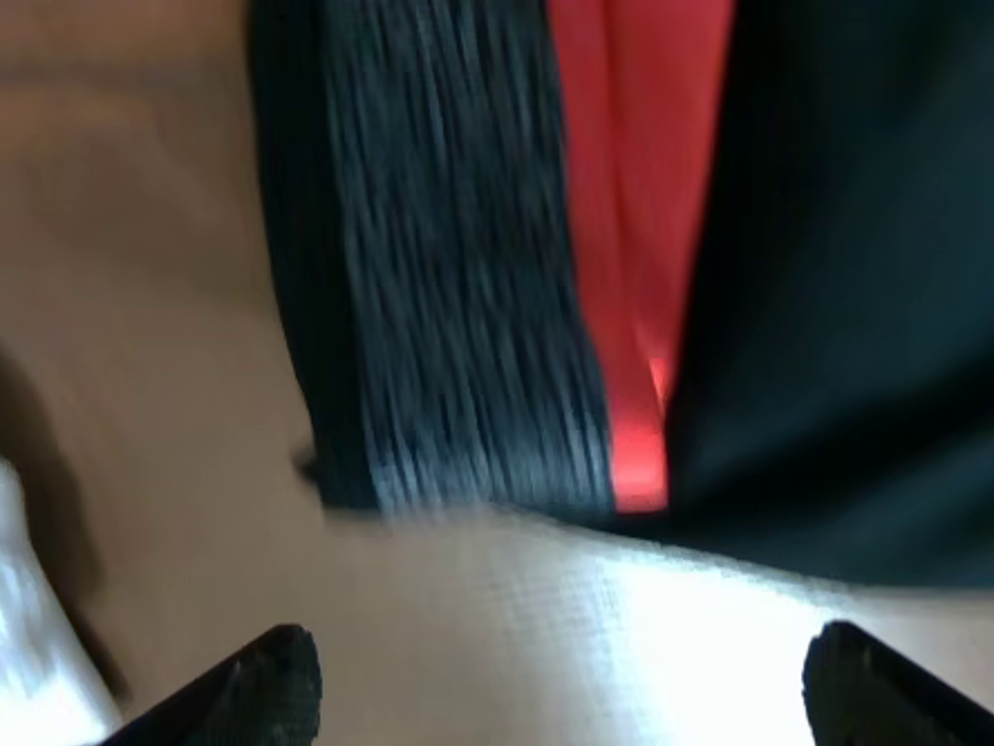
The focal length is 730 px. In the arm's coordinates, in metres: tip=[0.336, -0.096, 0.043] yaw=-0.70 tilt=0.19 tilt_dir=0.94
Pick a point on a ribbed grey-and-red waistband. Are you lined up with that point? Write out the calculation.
Ribbed grey-and-red waistband: pixel (493, 267)
Going straight down, the gripper lands at: (564, 501)
Offset right in the image ≈ -0.012 m
Offset up in the image ≈ 0.047 m
Image right, in the arm's axes = (cos(yaw), sin(yaw)) = (cos(-0.70), sin(-0.70)) = (0.765, -0.644)
Image up, in the arm's axes = (-sin(yaw), cos(yaw)) = (0.644, 0.765)
Move = offset right * image right + offset up * image up = -0.012 * (0.765, -0.644) + 0.047 * (0.644, 0.765) = (0.021, 0.044) m
Target = tip + move = (0.336, -0.096) + (0.021, 0.044) = (0.357, -0.052) m
Length of the move = sqrt(0.021^2 + 0.044^2) = 0.049 m
Lined up (within 0.02 m)? 0.049 >= 0.02, so no
